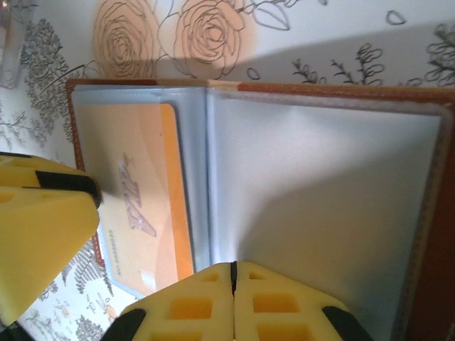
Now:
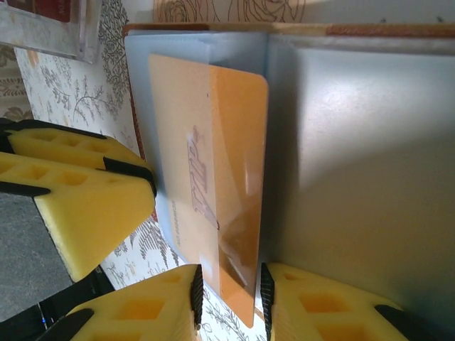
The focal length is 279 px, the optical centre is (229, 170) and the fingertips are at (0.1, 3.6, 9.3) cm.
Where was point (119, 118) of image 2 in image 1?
[49, 145]
